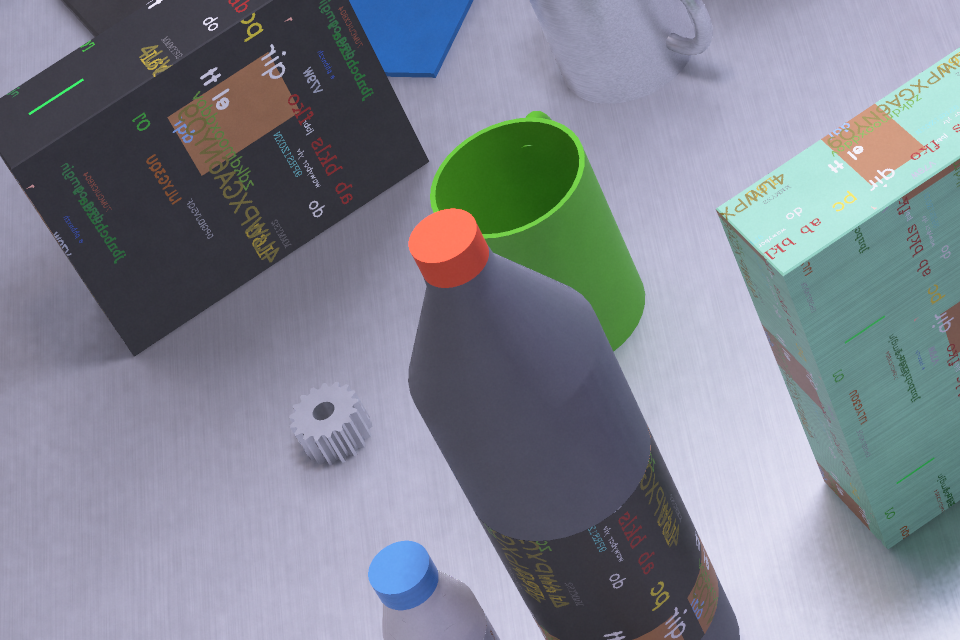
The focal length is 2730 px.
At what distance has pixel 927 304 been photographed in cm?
124.9

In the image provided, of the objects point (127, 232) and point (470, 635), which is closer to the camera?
point (470, 635)

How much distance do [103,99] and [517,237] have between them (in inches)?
10.24

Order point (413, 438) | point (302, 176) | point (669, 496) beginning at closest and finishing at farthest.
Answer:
point (669, 496) → point (413, 438) → point (302, 176)

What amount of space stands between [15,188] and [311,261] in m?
0.25

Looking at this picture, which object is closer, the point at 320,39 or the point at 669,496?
the point at 669,496

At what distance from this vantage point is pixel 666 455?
1426 millimetres

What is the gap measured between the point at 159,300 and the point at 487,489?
455 millimetres

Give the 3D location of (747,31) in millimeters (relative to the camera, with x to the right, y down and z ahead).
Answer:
(159, -171, 1618)

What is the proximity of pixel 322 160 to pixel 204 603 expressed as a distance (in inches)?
11.17

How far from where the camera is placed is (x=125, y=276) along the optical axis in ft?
5.17

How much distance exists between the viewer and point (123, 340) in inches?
62.97

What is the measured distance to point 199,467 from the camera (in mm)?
1534

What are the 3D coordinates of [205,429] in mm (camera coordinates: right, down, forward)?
(-156, 62, 1552)

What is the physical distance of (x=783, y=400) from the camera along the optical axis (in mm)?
1423

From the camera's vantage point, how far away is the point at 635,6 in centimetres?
156.6

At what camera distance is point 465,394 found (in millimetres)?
1153
